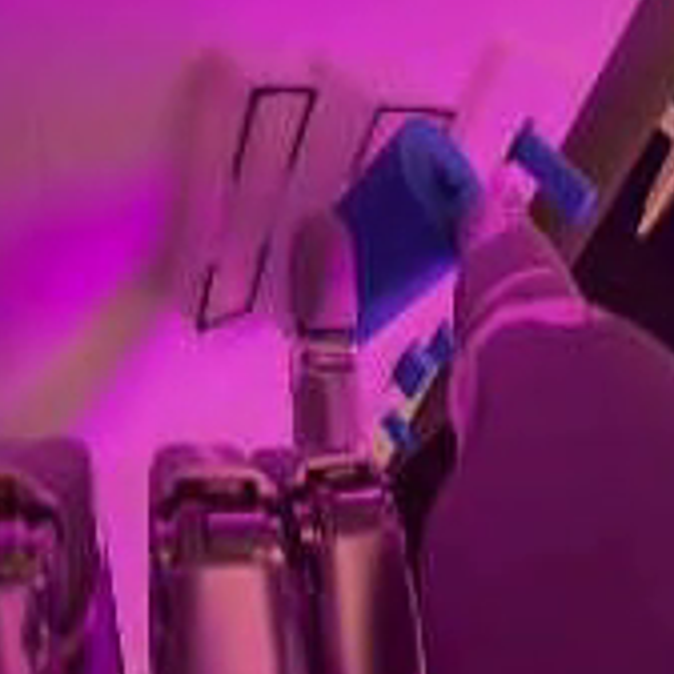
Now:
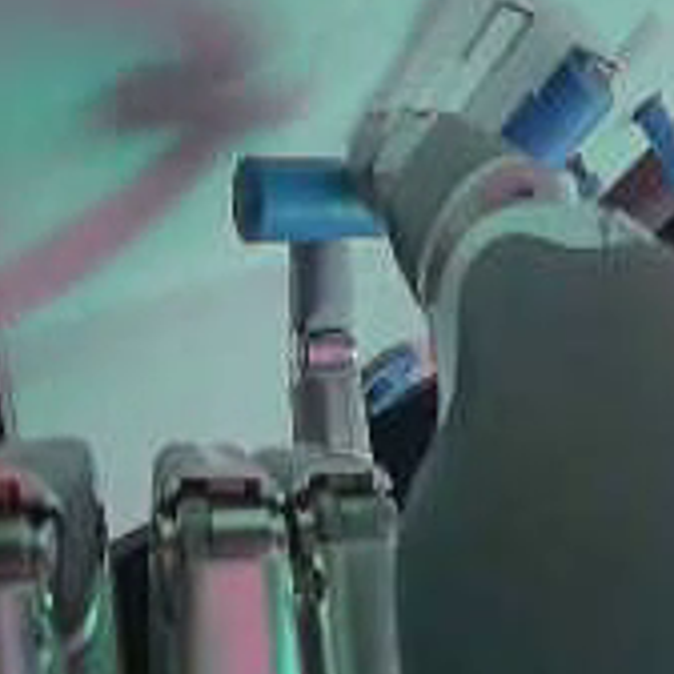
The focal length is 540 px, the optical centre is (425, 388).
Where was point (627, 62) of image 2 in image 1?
[470, 103]
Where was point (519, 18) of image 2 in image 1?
[296, 98]
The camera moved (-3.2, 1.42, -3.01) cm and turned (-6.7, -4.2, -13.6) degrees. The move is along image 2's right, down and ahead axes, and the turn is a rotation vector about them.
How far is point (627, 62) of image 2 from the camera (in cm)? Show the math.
In image 1: (470, 103)
Lens distortion: too large to triangulate
Estimated depth ≈ 21.9 cm
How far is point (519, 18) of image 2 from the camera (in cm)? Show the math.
In image 1: (296, 98)
Lens distortion: too large to triangulate
Estimated depth ≈ 13.3 cm
